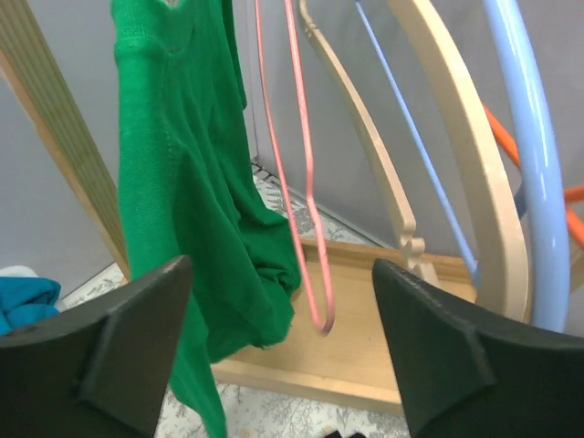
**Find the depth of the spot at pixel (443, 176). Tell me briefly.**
The spot at pixel (443, 176) appears at a camera distance of 52.4cm.

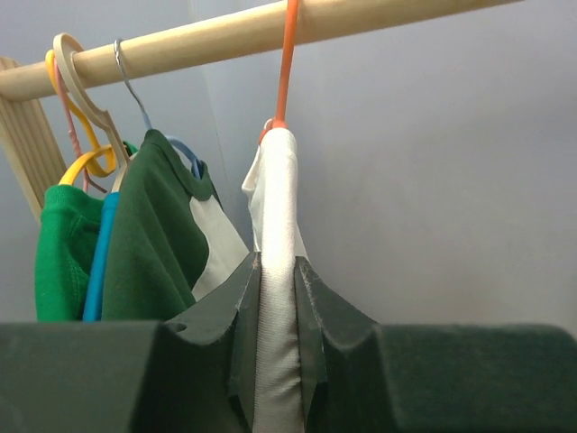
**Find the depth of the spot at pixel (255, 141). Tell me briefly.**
The spot at pixel (255, 141) appears at a camera distance of 59.6cm.

